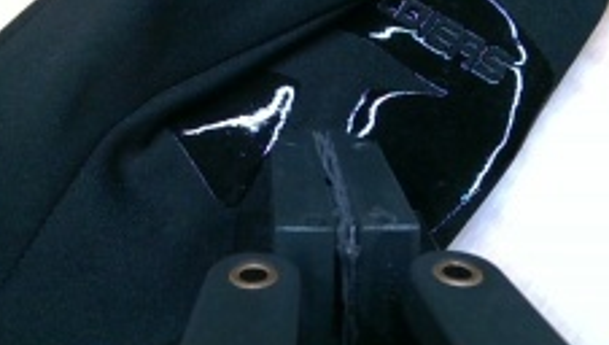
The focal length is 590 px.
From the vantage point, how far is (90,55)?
0.105 m

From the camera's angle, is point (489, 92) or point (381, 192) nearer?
point (381, 192)

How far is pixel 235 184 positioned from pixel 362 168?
25 mm

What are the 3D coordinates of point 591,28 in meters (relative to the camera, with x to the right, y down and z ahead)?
(0.056, -0.028, 0.116)

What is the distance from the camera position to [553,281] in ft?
0.394

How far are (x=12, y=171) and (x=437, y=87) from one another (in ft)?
0.254

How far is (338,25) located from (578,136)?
56 mm

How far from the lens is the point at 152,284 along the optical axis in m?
0.095

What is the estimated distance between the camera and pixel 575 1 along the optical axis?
11.4 cm

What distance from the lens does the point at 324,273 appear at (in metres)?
0.078

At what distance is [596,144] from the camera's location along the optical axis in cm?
12.6

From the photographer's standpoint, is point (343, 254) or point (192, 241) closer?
point (343, 254)

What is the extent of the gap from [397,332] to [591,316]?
0.060m

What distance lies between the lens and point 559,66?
0.109 meters

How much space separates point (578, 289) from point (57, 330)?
0.317ft

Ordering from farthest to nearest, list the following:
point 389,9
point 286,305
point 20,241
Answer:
point 389,9, point 20,241, point 286,305

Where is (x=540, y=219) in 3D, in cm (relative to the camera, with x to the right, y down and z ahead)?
(4.8, 0.9, 12.2)

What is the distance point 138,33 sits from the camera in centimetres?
10.8

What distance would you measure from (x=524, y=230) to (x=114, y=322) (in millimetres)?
80

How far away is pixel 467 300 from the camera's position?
0.067 m

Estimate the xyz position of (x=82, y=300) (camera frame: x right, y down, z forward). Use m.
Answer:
(-0.036, 0.020, 0.093)

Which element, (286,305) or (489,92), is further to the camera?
(489,92)

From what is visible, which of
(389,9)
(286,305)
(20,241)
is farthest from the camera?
(389,9)
